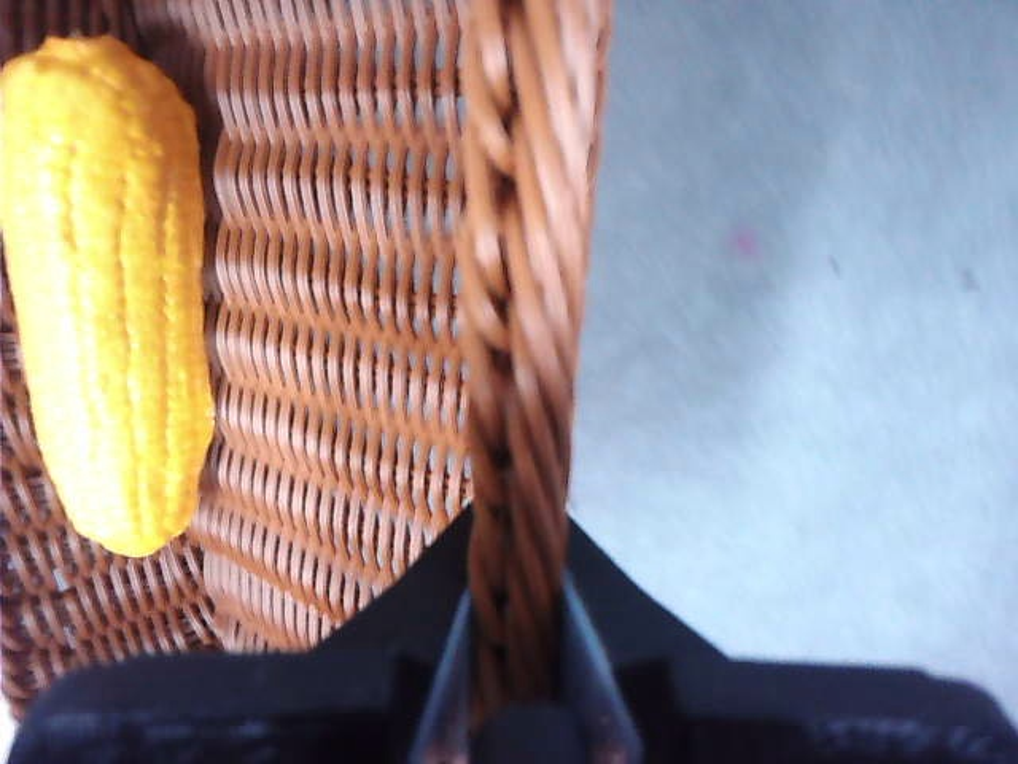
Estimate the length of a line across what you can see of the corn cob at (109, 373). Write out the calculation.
Real span ≈ 13.8 cm
Endpoints: (93, 38), (119, 555)
Apparent span = √((119 − 93)² + (555 − 38)²) = 518 px
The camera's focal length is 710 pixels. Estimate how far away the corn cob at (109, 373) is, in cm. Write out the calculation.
Depth = focal length × real span / apparent span = 710 × 13.8 / 518 = 18.9 cm
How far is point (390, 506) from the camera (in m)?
0.19
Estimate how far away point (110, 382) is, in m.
0.19
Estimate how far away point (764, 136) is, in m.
0.29
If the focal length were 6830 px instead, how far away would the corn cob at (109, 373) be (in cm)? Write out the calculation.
Depth = focal length × real span / apparent span = 6830 × 13.8 / 518 = 182.0 cm
